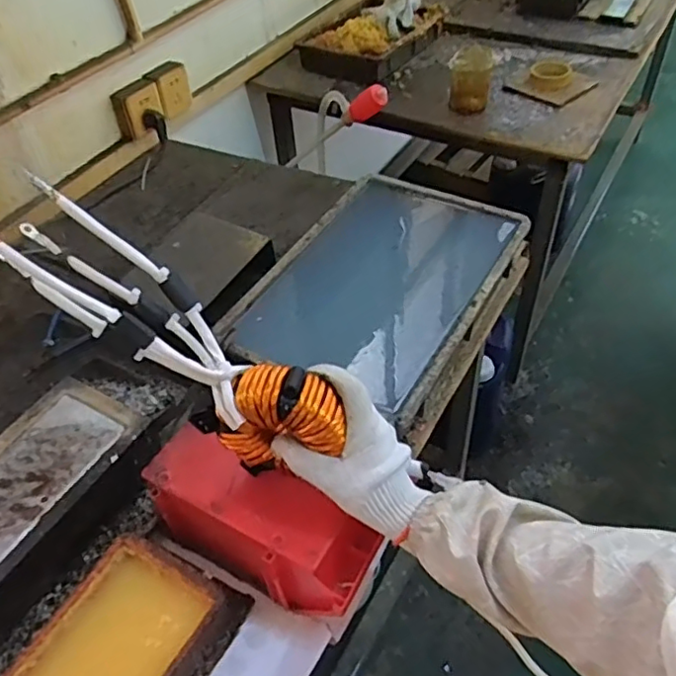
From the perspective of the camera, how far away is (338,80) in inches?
58.20

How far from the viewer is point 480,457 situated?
1585 mm

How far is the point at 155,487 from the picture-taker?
60.2 centimetres

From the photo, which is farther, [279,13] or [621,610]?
[279,13]

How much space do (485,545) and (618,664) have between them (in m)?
0.110

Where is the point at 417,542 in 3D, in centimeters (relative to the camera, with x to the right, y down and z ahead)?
(6.4, 16.3, 49.0)

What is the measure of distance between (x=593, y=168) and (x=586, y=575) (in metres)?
2.150

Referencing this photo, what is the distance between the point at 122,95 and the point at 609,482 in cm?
138.7

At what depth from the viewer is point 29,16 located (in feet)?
3.305

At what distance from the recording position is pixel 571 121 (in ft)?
4.266

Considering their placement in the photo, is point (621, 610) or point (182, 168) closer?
point (621, 610)

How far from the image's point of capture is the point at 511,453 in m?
1.604

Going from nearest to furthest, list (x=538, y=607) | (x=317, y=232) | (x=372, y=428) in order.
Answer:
(x=538, y=607) → (x=372, y=428) → (x=317, y=232)

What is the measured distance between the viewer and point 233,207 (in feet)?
3.751

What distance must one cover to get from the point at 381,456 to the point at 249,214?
2.358 feet

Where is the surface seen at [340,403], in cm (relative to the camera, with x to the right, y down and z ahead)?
(0.2, 5.5, 51.5)

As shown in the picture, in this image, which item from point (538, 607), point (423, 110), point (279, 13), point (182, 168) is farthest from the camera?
point (279, 13)

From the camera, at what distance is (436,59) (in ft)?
5.018

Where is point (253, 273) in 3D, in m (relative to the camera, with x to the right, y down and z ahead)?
(-0.130, -0.099, 0.941)

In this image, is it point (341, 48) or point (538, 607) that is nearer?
point (538, 607)

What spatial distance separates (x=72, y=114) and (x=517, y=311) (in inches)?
44.22

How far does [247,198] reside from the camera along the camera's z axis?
3.788ft

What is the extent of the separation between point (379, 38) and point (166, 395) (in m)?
1.138
